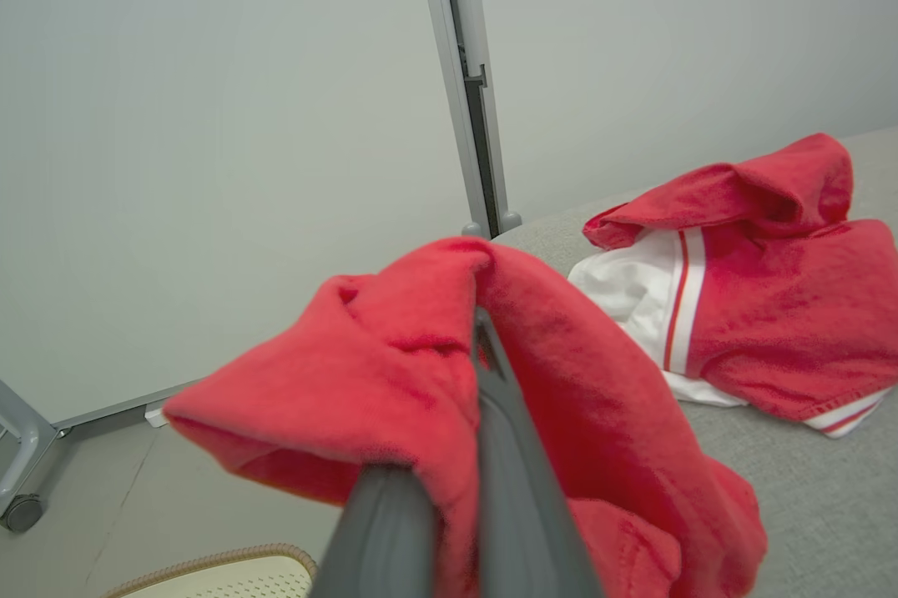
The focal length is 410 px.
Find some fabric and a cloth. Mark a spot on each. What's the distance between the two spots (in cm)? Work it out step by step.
Fabric: at (877, 501), depth ≈ 17.6 cm
Cloth: at (759, 290), depth ≈ 21.4 cm
Gap in the image plane ≈ 10.4 cm
Depth gap = 21.4 - 17.6 = 3.8 cm
Distance = √(gap in the image plane² + depth gap²) = √(10.4² + 3.8²) = 11.1 cm
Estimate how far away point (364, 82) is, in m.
0.60
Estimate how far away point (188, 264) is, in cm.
68.9
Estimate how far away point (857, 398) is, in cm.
19.5
